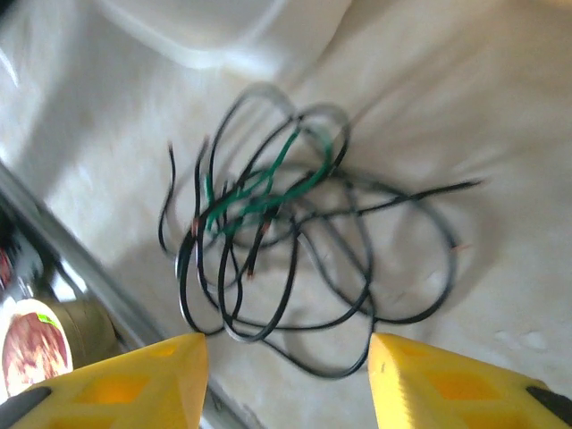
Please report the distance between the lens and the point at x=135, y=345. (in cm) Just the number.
28.1
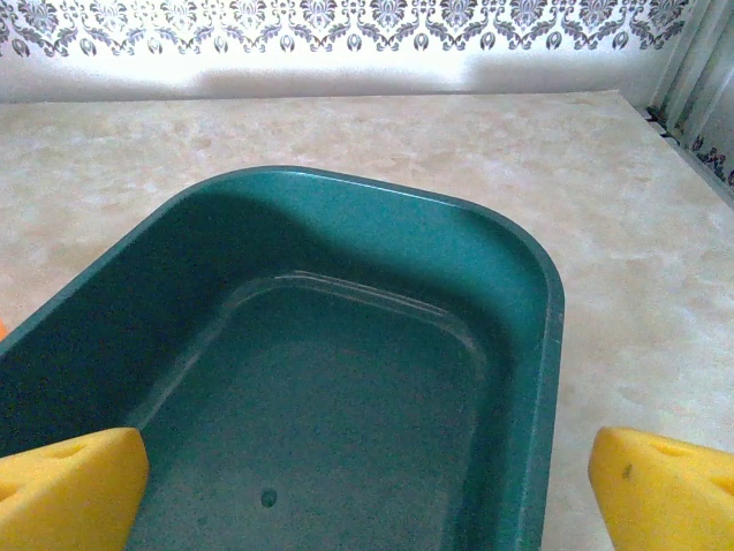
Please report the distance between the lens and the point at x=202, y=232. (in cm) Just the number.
20.5
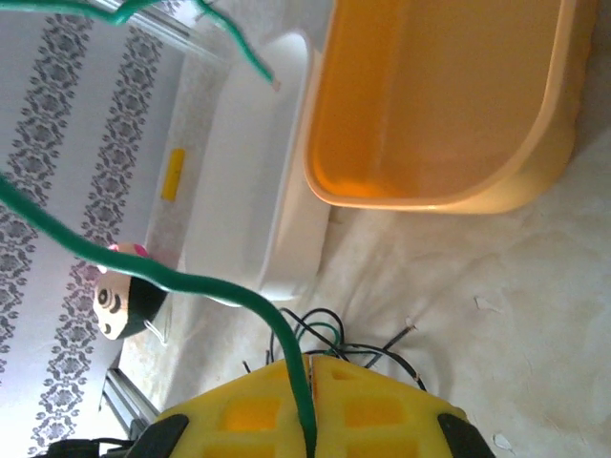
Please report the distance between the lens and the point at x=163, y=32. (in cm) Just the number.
80.2
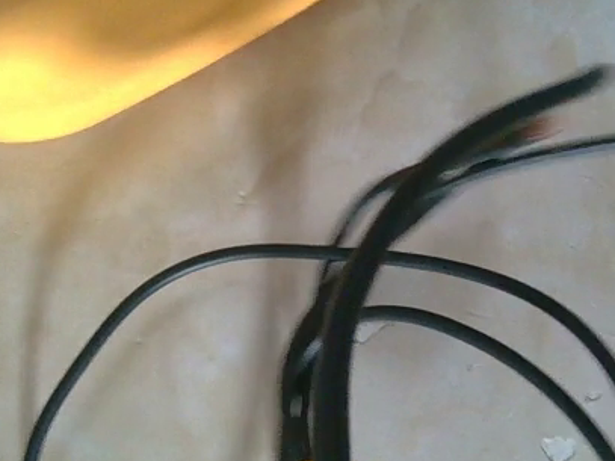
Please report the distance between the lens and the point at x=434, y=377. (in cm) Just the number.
14.0
